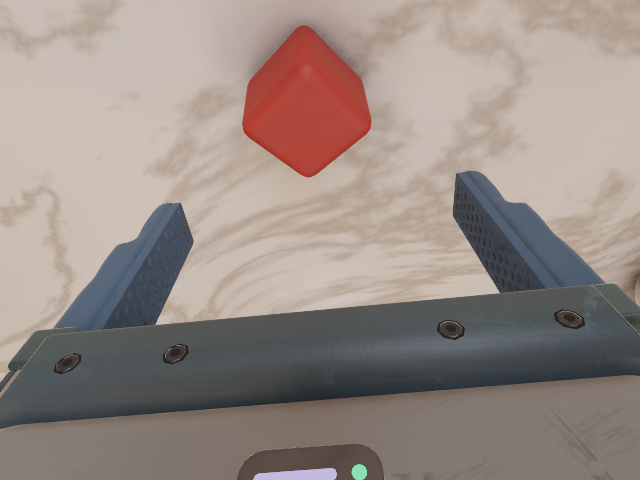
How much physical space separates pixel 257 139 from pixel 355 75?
0.06 meters

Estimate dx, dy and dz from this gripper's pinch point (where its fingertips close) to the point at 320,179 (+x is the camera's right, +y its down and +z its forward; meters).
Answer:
(0.001, -0.026, 0.090)

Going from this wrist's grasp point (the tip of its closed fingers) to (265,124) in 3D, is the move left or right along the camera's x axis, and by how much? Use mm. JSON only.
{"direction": "left", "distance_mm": 23}

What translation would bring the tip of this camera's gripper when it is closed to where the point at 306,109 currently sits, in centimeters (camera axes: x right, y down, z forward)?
(-0.5, -4.2, 0.1)

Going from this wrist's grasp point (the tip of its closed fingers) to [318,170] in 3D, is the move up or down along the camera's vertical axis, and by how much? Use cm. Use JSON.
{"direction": "up", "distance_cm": 2.1}

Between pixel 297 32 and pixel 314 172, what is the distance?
6.2 centimetres

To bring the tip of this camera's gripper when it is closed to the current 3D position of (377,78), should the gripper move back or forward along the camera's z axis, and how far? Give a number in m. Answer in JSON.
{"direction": "forward", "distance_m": 0.040}

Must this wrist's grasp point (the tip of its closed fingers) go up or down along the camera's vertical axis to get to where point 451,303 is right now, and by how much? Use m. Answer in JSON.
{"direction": "down", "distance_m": 0.025}

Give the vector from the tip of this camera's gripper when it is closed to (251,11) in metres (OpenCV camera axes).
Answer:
(-0.030, -0.090, 0.013)

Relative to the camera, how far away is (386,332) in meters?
0.07

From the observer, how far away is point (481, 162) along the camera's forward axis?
24.9cm

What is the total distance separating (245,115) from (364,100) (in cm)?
5.5

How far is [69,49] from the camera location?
18.5 centimetres

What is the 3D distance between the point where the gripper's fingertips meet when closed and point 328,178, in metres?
0.09

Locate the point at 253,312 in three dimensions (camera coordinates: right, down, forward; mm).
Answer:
(-64, 70, 379)

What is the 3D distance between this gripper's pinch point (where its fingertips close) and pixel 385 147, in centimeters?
9.4

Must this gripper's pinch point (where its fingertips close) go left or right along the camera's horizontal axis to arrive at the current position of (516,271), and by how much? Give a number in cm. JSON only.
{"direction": "right", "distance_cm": 5.6}

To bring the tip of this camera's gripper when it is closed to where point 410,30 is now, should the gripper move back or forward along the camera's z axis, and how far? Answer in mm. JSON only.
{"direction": "forward", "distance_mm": 22}

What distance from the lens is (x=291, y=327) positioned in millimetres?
75

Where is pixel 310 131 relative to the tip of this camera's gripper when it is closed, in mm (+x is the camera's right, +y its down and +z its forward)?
(-4, -35, 10)
